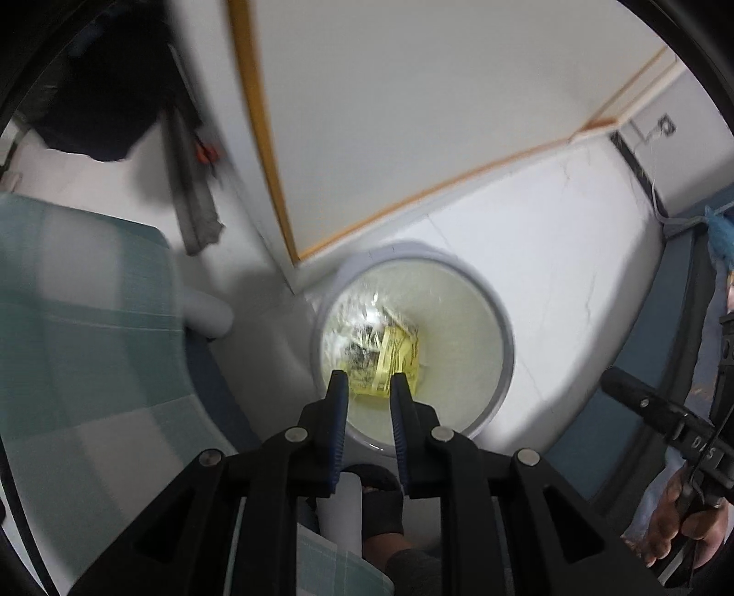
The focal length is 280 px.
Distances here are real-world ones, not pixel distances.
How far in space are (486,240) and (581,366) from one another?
0.362 meters

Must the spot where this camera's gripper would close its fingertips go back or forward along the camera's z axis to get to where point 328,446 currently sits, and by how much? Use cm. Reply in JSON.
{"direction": "back", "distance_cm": 5.7}

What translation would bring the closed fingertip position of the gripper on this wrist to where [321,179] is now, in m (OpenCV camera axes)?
(-0.038, -0.149, 0.090)

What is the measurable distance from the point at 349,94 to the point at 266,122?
0.179 feet

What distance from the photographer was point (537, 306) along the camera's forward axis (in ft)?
1.641

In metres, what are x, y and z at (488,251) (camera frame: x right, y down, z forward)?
(0.236, -0.117, 0.503)

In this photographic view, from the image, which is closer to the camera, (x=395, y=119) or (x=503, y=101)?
(x=395, y=119)

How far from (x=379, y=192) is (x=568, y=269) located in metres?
0.510

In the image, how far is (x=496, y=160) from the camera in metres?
0.407

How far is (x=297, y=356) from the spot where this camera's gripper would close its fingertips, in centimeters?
34.0

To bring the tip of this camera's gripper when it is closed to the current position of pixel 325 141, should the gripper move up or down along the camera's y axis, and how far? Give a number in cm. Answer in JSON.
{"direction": "up", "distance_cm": 15.7}

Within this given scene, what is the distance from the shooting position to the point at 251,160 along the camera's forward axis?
0.514ft

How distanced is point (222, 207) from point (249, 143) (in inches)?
15.57

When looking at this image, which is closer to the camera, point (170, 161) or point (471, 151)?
point (471, 151)

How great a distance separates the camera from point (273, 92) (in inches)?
4.29

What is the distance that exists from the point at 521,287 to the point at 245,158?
1.719 feet

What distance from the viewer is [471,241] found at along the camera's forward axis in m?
0.502

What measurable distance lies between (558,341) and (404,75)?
0.565 meters

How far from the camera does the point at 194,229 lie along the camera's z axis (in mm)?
454

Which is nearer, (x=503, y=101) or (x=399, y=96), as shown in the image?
(x=399, y=96)

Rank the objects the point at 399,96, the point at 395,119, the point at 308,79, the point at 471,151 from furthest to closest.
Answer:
the point at 471,151 → the point at 395,119 → the point at 399,96 → the point at 308,79

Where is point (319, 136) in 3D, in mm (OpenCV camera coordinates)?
(-32, -121, 165)

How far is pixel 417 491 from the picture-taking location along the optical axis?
0.207 ft

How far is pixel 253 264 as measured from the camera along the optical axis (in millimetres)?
462

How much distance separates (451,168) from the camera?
0.348m

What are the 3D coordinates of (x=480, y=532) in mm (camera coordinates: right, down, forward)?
(24, 47, 43)

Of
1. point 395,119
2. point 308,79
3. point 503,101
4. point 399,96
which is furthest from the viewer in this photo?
point 503,101
